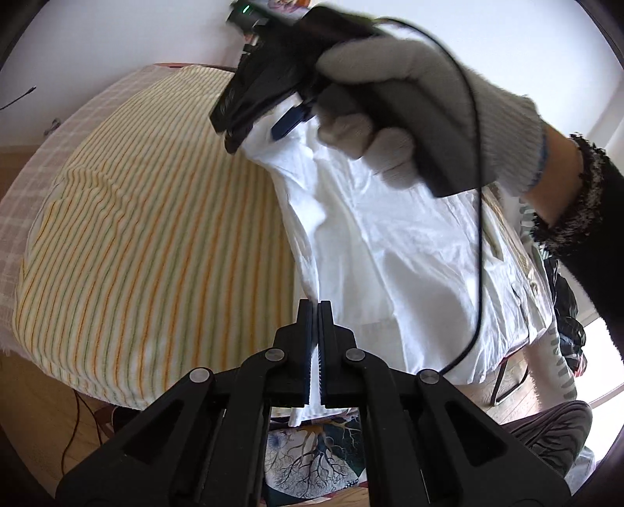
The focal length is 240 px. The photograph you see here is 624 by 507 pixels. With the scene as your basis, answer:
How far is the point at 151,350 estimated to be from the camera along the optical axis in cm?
11.3

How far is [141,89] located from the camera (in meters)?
0.270

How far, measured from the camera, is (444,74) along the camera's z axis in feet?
0.270

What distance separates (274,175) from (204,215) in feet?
0.231

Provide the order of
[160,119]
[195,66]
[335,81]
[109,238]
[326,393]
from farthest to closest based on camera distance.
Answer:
[195,66] → [160,119] → [109,238] → [335,81] → [326,393]

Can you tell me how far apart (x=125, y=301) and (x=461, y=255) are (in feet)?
1.267

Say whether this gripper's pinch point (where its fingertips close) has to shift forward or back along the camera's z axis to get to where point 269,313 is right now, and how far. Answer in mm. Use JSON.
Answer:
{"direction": "forward", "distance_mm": 28}

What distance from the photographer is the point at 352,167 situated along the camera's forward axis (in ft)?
0.939

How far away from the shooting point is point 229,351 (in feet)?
0.438

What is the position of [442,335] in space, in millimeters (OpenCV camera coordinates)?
(122, 83, 189)

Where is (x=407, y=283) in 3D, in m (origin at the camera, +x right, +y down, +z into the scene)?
(0.092, 0.036, 0.213)

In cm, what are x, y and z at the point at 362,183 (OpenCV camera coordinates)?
(6.2, -7.5, 28.0)

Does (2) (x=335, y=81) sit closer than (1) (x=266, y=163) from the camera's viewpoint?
Yes

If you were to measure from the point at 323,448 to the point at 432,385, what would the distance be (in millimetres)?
459

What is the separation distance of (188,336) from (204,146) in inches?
7.86

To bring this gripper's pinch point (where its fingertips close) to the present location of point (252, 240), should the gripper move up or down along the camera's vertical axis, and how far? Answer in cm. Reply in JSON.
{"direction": "up", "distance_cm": 3.9}

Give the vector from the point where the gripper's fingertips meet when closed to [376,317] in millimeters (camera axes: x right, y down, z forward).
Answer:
(47, 17, 34)

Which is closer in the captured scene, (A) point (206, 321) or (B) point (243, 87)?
(B) point (243, 87)

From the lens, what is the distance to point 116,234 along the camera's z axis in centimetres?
14.1

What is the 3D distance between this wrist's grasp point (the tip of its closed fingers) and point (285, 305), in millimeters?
40

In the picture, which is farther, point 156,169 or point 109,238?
point 156,169

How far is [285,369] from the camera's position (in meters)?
0.073

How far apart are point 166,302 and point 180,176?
123 millimetres

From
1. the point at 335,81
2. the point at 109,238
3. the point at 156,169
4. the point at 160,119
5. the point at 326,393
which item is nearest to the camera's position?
the point at 326,393

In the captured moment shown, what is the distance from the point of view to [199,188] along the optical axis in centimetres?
19.7

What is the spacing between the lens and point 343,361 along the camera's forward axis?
0.074 metres

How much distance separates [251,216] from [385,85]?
0.482 feet
